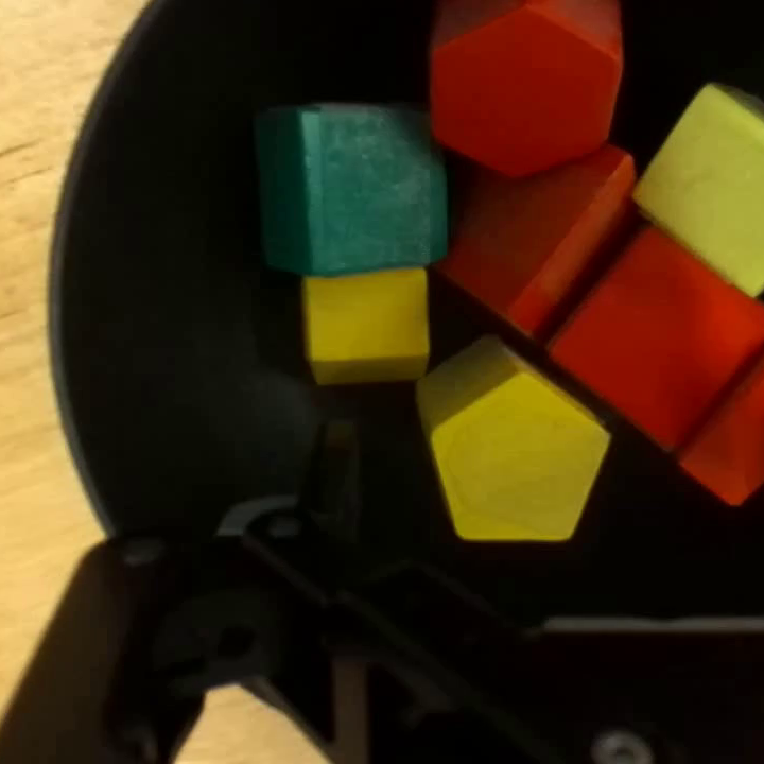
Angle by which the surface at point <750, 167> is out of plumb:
56 deg
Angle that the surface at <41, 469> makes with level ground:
0 deg
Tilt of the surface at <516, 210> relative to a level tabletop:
50 deg
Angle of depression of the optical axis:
76 deg
